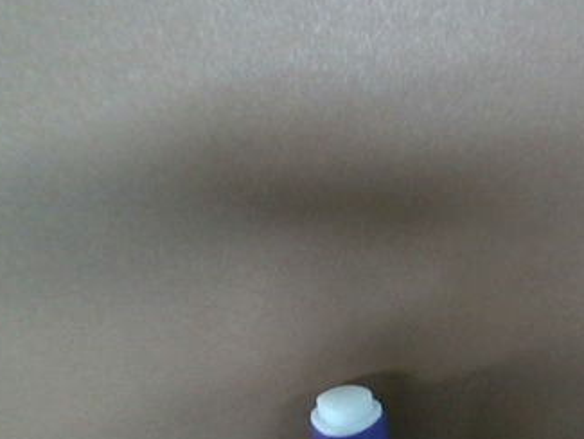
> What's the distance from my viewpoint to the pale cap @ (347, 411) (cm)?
The depth is 13.9 cm.
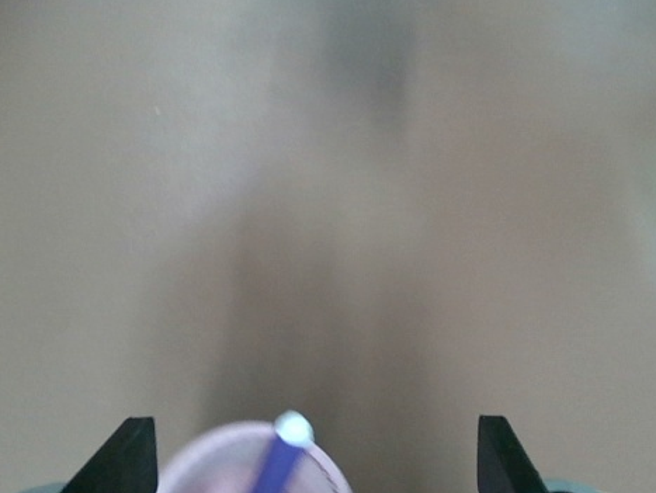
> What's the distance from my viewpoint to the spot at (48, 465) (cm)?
The depth is 31.1 cm.
